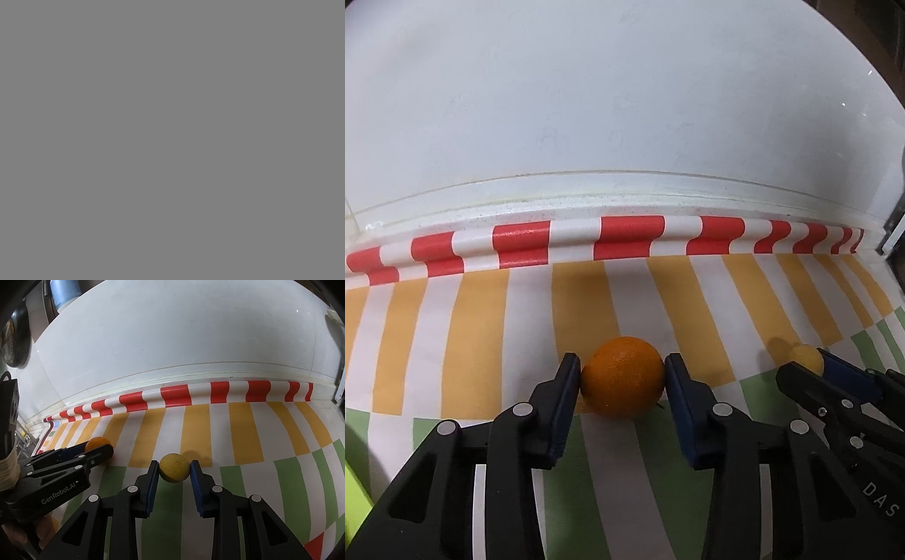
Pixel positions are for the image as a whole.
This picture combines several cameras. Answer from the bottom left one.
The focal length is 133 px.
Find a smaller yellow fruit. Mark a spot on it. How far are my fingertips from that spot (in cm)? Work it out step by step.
Where the fingertips would meet: at (175, 464), depth ~ 12.9 cm
Smaller yellow fruit: at (174, 470), depth ~ 10.5 cm
Forward = object depth - fingertip depth = 10.5 - 12.9 = -2.4 cm
Right of the fingertips ~ -0.1 cm
Down from the fingertips ~ -0.2 cm
Distance = sqrt(forward**2 + right**2 + down**2) = sqrt((-2.4)**2 + (-0.1)**2 + (-0.2)**2) = 2.4 cm
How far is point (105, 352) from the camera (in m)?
0.173
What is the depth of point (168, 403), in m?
0.215
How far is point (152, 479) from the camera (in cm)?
8.6
